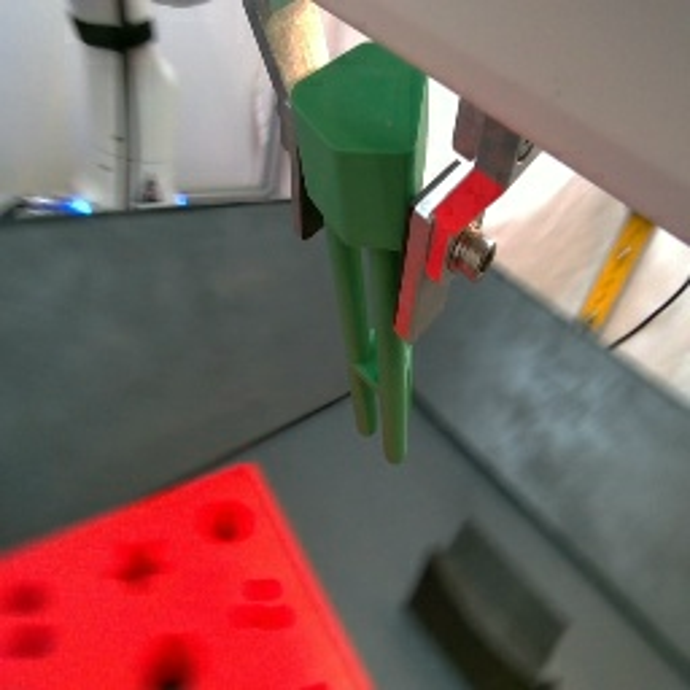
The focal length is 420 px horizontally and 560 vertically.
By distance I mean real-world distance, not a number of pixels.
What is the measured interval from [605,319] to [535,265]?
0.12m

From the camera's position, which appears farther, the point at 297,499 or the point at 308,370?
the point at 308,370

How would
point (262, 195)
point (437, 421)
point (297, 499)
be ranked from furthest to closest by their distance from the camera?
point (262, 195) → point (437, 421) → point (297, 499)

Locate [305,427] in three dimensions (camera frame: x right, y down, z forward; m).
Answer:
(-0.040, 0.076, 0.541)

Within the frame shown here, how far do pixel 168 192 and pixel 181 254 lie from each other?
199 millimetres

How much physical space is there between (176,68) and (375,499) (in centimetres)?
81.2

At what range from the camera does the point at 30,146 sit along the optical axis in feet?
2.49

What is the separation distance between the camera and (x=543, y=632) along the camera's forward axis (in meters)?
0.41

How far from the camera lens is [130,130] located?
53.4 cm

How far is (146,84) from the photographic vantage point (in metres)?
0.52

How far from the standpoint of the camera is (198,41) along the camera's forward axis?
910 millimetres

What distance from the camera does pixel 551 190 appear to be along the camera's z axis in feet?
2.14

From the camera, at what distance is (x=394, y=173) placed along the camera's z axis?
0.382 ft

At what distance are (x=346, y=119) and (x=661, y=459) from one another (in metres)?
0.58

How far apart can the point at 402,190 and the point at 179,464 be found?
379mm

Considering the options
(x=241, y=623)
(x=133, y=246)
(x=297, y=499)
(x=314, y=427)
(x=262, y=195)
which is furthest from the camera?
(x=262, y=195)

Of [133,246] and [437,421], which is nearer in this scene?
[133,246]

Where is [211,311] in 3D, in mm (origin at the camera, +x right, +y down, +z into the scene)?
(-139, -31, 469)

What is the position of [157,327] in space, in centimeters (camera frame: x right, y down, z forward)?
(-18.2, -1.6, 42.7)

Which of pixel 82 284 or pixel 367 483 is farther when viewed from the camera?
pixel 367 483

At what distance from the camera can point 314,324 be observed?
566 mm

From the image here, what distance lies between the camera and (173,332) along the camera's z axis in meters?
0.44

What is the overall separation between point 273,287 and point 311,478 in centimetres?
18.2
